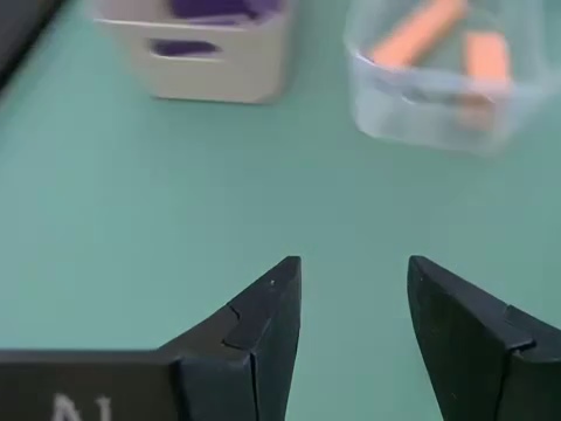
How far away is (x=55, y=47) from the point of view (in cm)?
38.2

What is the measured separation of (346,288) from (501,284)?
4.03 inches

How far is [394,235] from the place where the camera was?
0.26 metres

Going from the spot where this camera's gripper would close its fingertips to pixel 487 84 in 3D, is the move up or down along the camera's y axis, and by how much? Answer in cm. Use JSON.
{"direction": "up", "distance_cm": 9.7}

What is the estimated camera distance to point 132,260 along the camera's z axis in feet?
0.89

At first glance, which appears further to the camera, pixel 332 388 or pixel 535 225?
pixel 535 225

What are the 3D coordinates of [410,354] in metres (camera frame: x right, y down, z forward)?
(0.079, 0.088, 0.222)

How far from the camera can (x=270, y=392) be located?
7.1cm

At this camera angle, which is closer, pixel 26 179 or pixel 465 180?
pixel 465 180

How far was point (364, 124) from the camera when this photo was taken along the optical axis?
11.62 inches

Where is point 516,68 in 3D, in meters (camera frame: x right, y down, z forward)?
(0.196, -0.119, 0.296)

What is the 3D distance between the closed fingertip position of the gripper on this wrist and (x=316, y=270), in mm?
147

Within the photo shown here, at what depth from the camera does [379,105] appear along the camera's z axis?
26.6cm

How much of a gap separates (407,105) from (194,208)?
169 mm

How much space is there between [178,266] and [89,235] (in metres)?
0.07

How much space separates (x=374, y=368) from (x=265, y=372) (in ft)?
0.58

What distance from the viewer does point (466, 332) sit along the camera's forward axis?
0.07m

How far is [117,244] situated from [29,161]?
0.11 meters

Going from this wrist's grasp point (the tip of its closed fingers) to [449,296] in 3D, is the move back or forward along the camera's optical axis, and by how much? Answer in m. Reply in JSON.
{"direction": "back", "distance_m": 0.032}

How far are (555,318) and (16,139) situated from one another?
0.42m

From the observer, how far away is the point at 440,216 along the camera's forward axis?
0.852 ft

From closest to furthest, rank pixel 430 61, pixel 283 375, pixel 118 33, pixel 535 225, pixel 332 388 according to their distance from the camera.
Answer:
pixel 283 375, pixel 332 388, pixel 535 225, pixel 118 33, pixel 430 61

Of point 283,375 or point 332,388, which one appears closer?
point 283,375

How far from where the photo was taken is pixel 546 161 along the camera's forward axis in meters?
0.27

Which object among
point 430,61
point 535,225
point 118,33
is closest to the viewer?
point 535,225

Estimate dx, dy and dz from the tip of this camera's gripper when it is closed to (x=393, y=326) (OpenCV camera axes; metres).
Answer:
(0.049, 0.053, 0.122)

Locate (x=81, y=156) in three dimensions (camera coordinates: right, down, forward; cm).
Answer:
(-15.8, -4.3, 32.0)
